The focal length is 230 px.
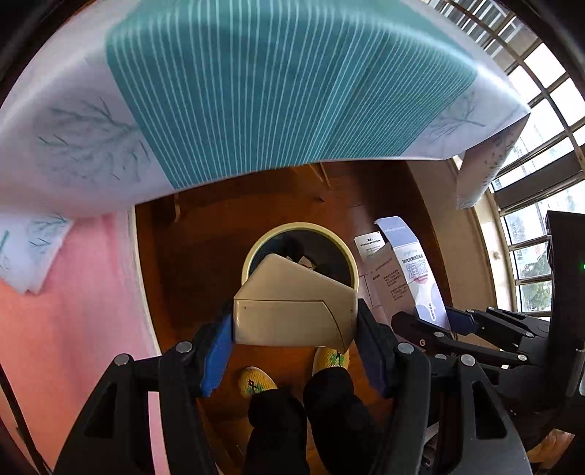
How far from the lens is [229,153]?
14.7cm

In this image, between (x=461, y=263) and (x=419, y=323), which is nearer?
(x=419, y=323)

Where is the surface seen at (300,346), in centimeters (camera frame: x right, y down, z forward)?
(0.4, 4.6, 9.8)

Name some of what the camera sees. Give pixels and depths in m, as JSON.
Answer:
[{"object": "cream box", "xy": [293, 311], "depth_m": 0.100}]

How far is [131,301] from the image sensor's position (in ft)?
0.944

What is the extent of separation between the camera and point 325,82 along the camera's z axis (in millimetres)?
101

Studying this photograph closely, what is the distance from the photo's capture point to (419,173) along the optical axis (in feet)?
2.294

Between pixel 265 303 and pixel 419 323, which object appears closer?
pixel 265 303

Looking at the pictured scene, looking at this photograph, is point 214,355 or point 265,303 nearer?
point 214,355

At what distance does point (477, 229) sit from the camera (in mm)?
499

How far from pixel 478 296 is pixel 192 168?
824mm

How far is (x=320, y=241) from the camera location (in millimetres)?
508

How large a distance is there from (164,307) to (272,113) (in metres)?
0.504

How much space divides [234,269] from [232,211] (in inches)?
7.09

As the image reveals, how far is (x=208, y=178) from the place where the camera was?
0.562 ft

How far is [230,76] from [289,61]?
3.0 centimetres

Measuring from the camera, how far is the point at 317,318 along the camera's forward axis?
0.100 m

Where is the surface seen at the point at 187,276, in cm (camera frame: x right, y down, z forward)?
(-31.0, 8.8, 61.7)
